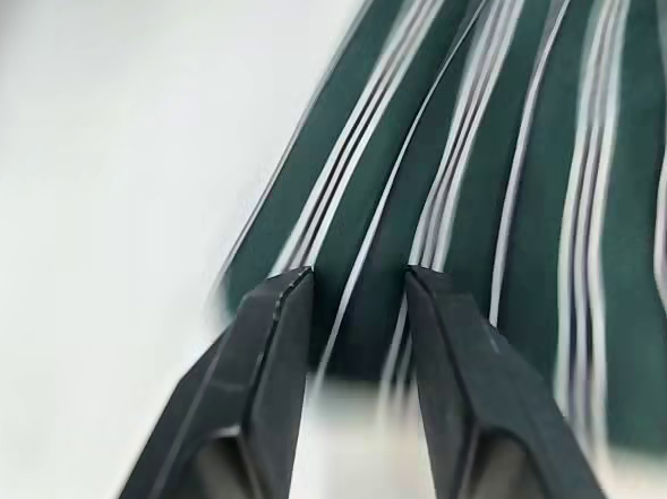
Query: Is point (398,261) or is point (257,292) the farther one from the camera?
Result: point (398,261)
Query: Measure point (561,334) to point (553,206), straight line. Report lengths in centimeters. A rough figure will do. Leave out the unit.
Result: 4
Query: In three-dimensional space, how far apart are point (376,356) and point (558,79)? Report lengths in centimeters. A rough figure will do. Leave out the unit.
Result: 11
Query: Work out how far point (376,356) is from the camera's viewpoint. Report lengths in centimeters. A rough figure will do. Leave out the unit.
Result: 9
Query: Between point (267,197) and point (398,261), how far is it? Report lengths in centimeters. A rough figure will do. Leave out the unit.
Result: 5
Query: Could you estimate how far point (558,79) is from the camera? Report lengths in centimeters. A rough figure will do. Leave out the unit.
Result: 12
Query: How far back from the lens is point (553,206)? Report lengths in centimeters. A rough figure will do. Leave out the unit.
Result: 10
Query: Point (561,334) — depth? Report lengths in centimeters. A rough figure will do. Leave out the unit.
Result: 9
